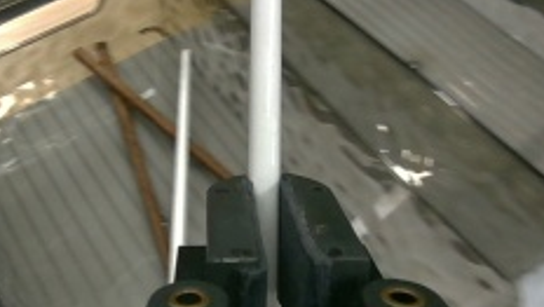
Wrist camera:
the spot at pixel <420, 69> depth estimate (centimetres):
33.8
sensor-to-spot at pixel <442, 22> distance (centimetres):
36.3
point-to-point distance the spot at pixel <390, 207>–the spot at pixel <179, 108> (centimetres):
12.8
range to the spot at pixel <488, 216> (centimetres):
24.3
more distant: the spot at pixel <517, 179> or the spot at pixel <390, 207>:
spot at pixel <390, 207>
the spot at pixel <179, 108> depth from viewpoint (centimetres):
28.9
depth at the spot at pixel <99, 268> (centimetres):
24.4
